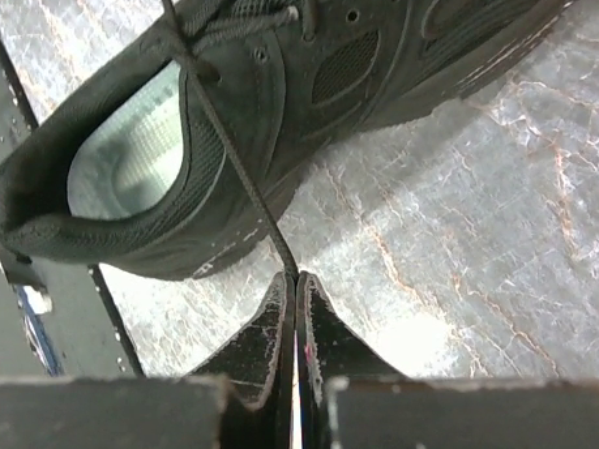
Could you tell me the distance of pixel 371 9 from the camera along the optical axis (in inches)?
6.16

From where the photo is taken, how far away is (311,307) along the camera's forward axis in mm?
116

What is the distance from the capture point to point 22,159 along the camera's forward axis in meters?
0.188

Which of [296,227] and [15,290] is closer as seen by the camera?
[296,227]

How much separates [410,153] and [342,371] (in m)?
0.175

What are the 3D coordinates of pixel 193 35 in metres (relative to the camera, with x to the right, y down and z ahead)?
(-0.033, -0.058, 0.157)

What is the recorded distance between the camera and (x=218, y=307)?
0.938 feet

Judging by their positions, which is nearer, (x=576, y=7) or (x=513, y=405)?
(x=513, y=405)

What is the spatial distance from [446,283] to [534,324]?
41 mm

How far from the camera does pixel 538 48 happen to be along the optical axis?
216mm

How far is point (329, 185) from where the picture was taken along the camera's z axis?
0.257 metres

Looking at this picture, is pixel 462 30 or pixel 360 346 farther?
pixel 462 30

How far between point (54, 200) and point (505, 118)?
19.5 centimetres

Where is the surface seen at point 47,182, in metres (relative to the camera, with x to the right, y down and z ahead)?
(-0.099, -0.017, 0.200)

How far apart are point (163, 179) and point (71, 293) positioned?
0.142m

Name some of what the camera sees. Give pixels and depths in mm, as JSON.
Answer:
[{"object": "eyelets", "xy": [353, 16], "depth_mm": 157}]

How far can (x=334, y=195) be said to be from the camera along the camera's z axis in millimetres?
256

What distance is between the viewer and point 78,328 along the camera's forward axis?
0.326 m
